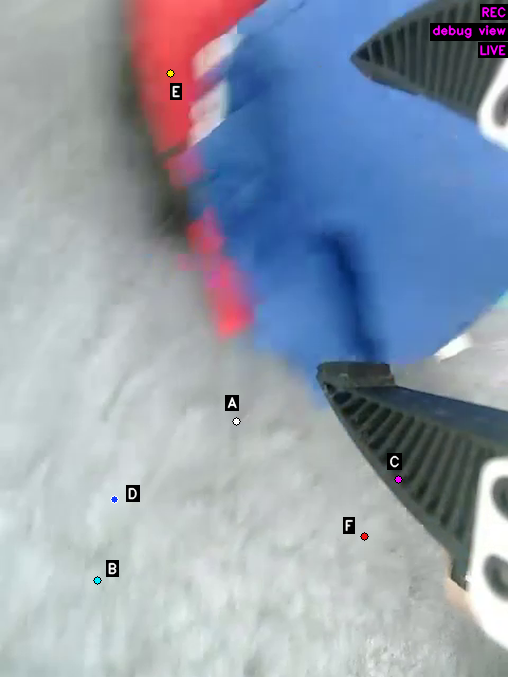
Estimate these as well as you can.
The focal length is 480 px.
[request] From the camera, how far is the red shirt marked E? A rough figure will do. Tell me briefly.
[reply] About 20 centimeters from the camera.
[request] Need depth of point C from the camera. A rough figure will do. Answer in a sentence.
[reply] It's about 10 centimeters away.
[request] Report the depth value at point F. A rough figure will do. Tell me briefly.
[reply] Depth: 24 centimeters.
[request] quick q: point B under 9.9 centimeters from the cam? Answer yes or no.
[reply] No
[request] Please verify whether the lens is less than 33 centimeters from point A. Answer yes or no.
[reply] Yes
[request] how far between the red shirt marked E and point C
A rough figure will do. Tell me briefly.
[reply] roughly 19 centimeters
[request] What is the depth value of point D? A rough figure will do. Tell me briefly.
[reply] Maybe 21 centimeters.
